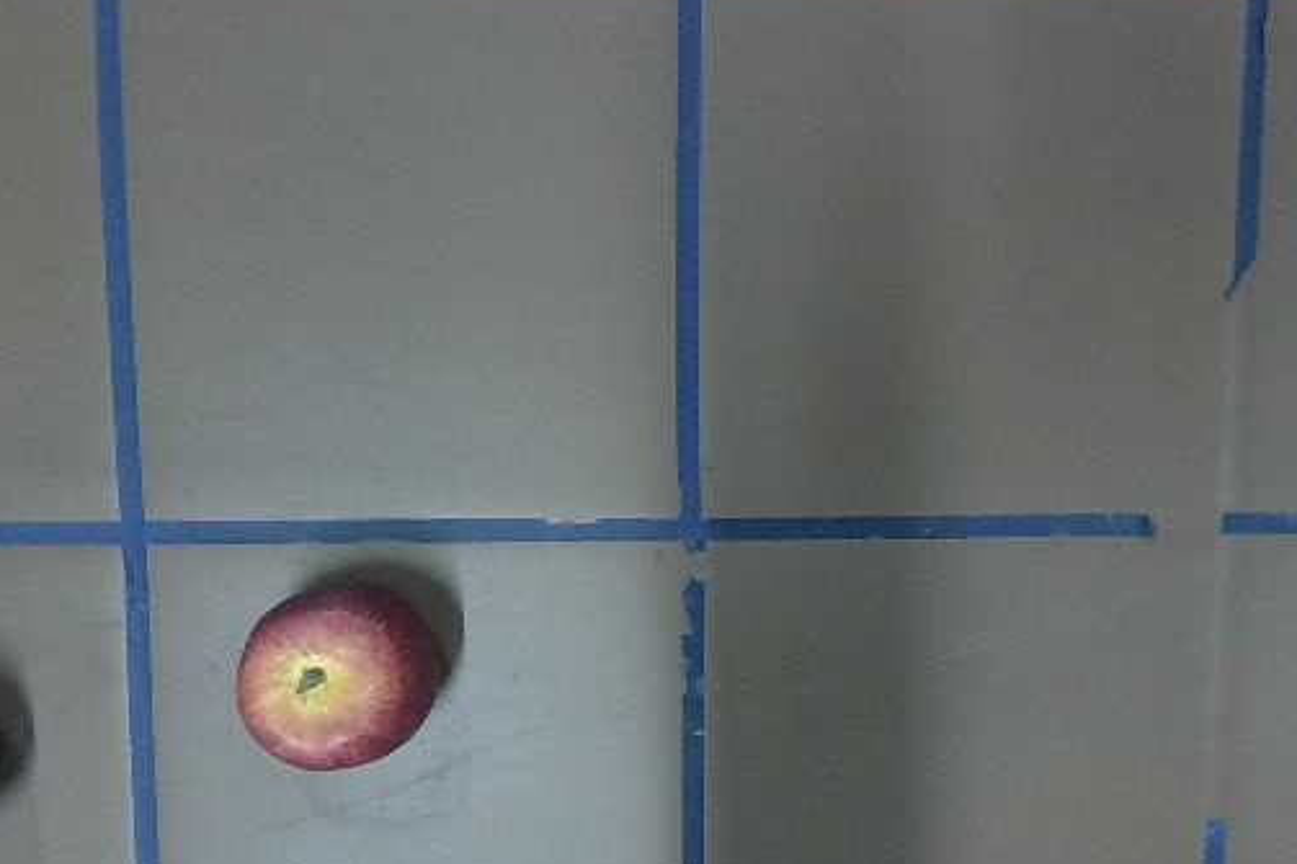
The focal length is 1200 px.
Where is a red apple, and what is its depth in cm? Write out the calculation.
Pixel: (344, 661)
Opposite edges: (247, 721), (429, 630)
Apparent span = √((429 - 247)² + (721 - 630)²) = 203 px
Actual span ≈ 7.7 cm
Depth = focal length × actual span / apparent span = 1200 × 7.7 / 203 = 45.5 cm
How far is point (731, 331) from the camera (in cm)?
51.3
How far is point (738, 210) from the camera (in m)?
0.507
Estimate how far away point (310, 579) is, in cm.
51.6
